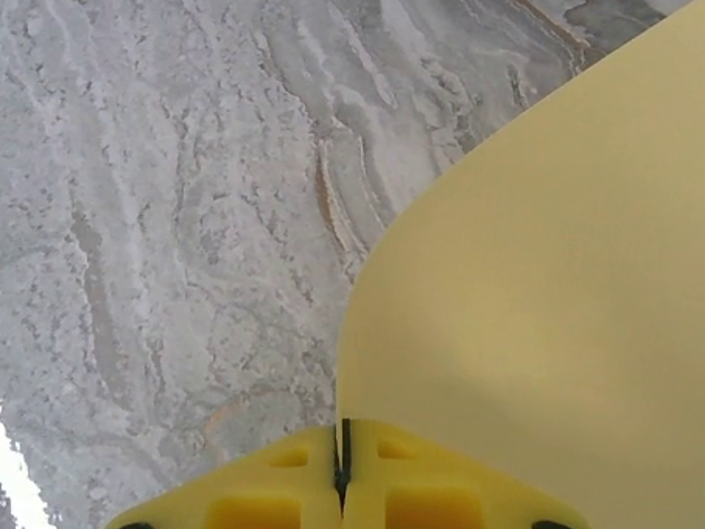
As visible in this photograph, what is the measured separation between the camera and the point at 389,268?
144 mm

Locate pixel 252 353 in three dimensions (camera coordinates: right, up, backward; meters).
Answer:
(-0.022, -0.020, -0.138)

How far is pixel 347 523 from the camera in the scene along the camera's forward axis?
6.5 centimetres

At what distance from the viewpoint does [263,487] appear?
73 mm

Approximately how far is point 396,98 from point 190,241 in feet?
0.204

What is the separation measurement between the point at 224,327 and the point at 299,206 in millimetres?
33

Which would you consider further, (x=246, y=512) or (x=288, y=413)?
(x=288, y=413)

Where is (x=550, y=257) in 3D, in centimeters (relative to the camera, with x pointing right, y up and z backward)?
(4.6, 0.2, -14.3)

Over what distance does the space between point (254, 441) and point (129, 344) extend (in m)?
0.035

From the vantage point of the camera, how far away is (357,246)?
0.473 feet

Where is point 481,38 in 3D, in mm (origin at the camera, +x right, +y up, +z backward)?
(34, 60, -158)

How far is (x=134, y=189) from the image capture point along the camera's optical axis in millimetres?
144

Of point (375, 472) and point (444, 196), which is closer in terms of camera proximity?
point (375, 472)

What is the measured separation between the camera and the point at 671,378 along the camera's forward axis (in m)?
0.135

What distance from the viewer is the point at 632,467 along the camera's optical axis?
0.132 m

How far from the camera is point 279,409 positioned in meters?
0.136

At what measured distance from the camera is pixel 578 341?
136mm

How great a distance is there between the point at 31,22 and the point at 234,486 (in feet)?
0.451

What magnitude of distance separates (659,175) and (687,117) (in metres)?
0.018

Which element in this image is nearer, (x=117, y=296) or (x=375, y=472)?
(x=375, y=472)

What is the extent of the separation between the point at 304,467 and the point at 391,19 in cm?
12.1
